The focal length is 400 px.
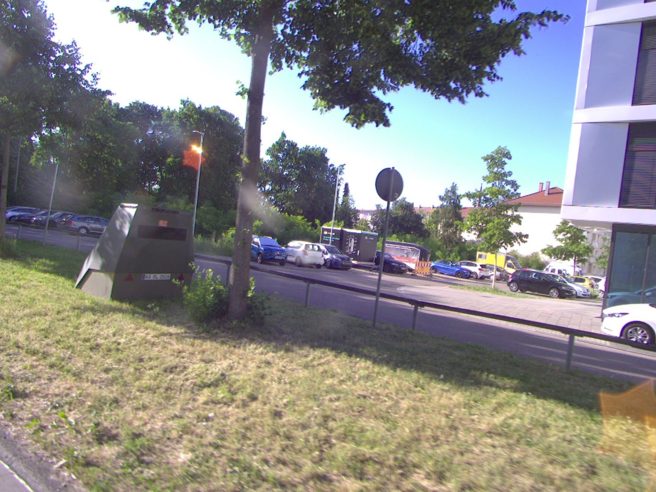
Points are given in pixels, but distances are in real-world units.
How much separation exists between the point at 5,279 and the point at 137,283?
2802 mm

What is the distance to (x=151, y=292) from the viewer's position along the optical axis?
300 inches

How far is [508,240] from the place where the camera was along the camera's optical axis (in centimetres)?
1972

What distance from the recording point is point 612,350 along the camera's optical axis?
29.6ft

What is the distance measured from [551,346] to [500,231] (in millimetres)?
12282

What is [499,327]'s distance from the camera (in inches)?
409

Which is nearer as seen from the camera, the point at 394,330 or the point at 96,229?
the point at 394,330

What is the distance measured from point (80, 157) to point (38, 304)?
64.1 metres

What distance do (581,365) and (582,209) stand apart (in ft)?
30.4

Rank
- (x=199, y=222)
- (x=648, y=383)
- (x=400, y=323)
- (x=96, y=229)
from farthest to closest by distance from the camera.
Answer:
(x=199, y=222) > (x=96, y=229) > (x=400, y=323) > (x=648, y=383)

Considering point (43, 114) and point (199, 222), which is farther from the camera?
point (199, 222)

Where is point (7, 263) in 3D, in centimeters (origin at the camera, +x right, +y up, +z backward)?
(-772, -42, -1026)

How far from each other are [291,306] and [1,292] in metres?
4.91

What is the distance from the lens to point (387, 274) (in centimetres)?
2814

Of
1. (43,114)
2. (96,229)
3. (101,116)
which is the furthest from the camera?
(96,229)

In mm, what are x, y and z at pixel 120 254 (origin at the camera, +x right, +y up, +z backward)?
(-3484, -145, -7032)

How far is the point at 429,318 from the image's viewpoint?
403 inches

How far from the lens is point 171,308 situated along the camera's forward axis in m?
7.24

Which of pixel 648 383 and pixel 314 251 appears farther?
pixel 314 251

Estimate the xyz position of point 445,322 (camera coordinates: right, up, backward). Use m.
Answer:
(2.93, -1.84, -9.88)

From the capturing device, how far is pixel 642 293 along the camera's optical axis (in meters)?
13.2

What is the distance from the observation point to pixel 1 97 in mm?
9830

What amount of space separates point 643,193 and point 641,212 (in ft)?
2.34
